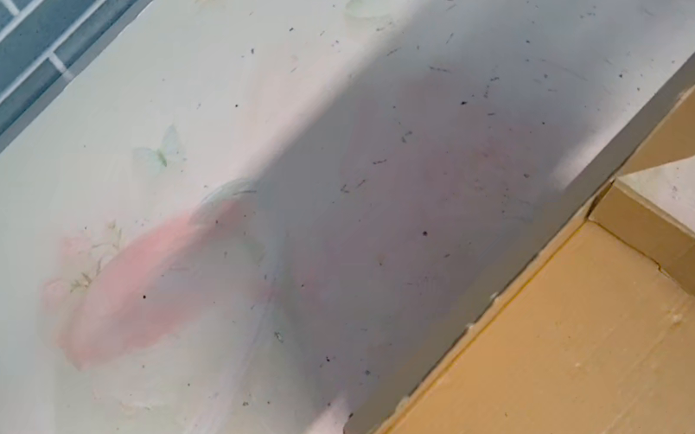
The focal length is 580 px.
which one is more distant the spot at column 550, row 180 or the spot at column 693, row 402 spot at column 550, row 180
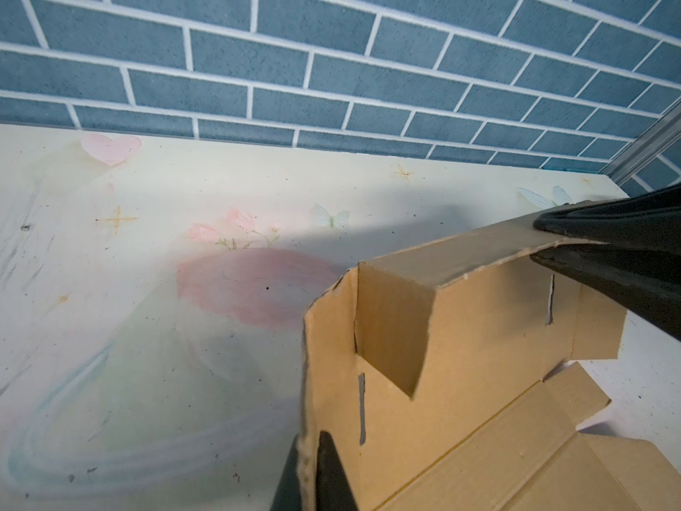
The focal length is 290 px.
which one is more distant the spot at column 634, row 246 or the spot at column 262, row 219 spot at column 262, row 219
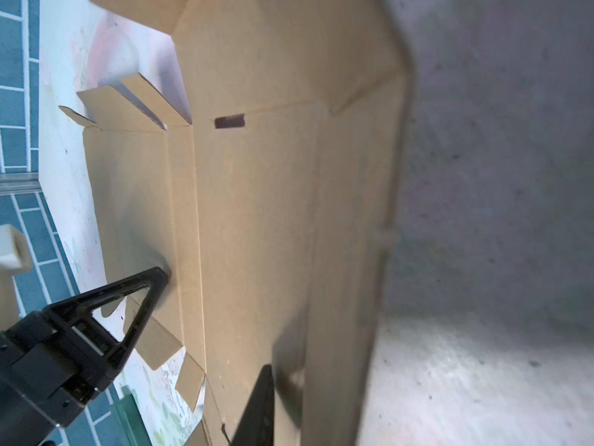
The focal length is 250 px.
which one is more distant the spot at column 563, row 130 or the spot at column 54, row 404 spot at column 54, row 404
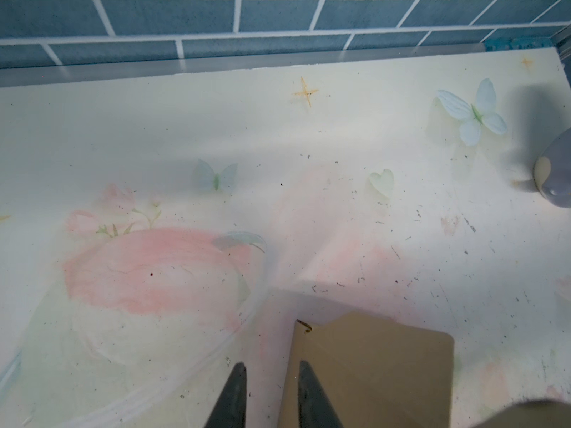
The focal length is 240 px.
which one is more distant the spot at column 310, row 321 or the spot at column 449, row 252 spot at column 449, row 252
